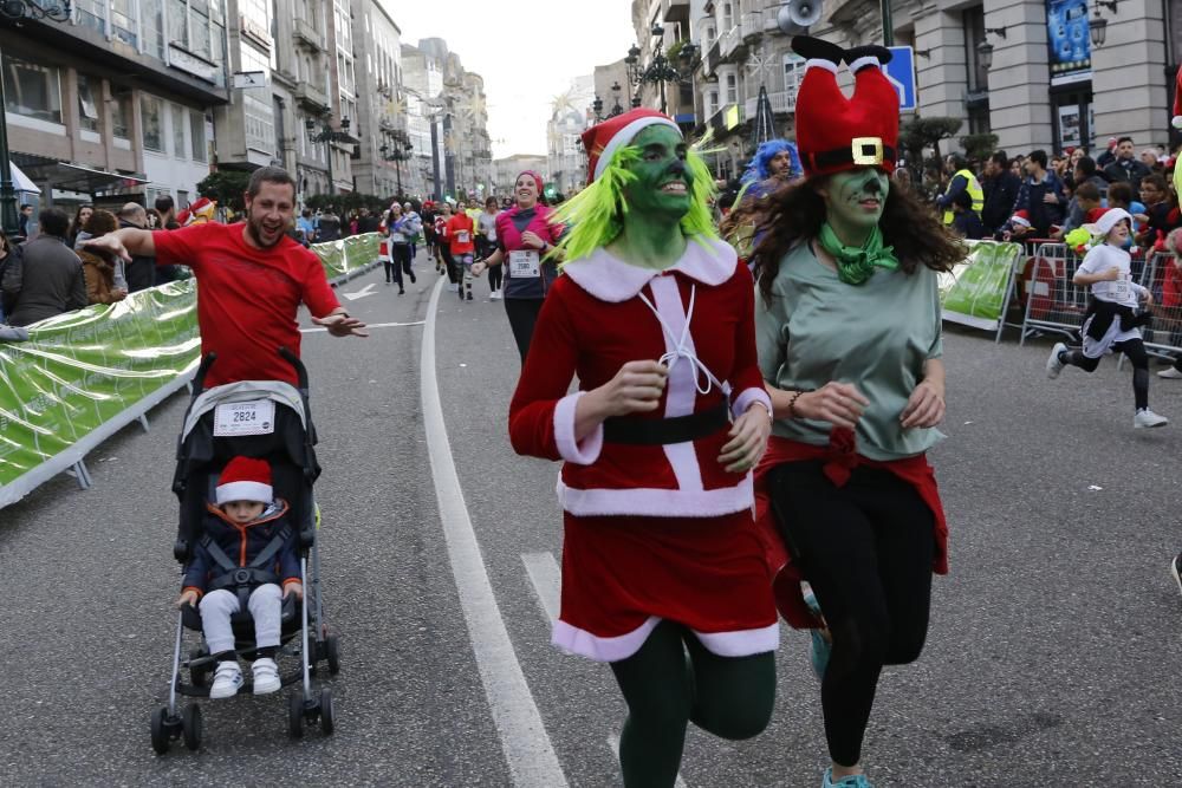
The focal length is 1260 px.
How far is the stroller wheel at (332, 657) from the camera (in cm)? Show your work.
Opposite edges: (331, 634), (333, 675)
Real size: about 15.3 cm
Size in the image = sqrt((333 - 331)^2 + (675 - 634)^2) = 41 px
Distance from the camera = focal length * real size / size in the image = 1260 * 15.3 / 41 = 470.2 cm
